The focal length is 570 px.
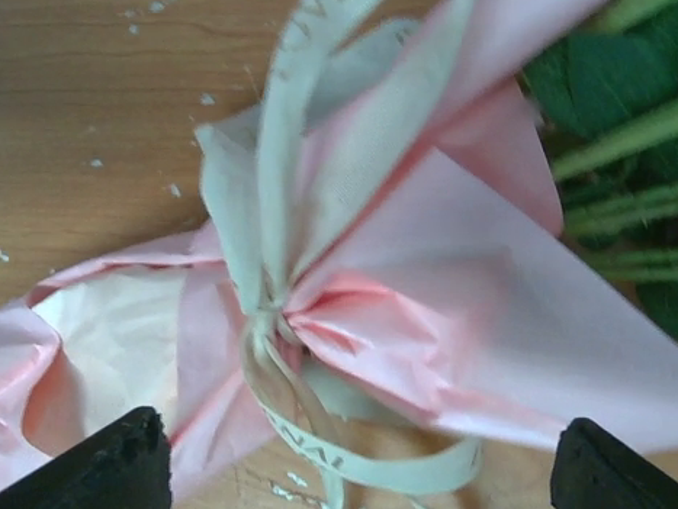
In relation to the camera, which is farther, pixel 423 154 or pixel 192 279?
pixel 192 279

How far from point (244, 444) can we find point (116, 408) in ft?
0.148

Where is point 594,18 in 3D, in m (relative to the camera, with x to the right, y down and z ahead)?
(0.081, -0.075, 0.175)

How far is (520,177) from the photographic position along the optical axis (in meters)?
0.173

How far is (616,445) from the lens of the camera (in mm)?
80

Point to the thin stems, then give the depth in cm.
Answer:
[677, 116], 16.6 cm

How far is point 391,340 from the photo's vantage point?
18.4 cm

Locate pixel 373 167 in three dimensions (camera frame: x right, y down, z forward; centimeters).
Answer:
(1.0, -2.5, 16.1)

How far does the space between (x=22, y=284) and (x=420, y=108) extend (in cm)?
24.2

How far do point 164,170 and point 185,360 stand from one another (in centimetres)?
12.2

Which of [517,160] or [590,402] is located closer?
[590,402]

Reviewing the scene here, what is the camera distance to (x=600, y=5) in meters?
0.170

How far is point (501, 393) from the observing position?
0.547ft

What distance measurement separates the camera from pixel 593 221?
0.184 m

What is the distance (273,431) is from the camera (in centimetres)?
20.7

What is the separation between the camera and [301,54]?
0.147 meters

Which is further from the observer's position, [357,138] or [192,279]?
[192,279]

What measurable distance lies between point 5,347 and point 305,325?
4.95 inches
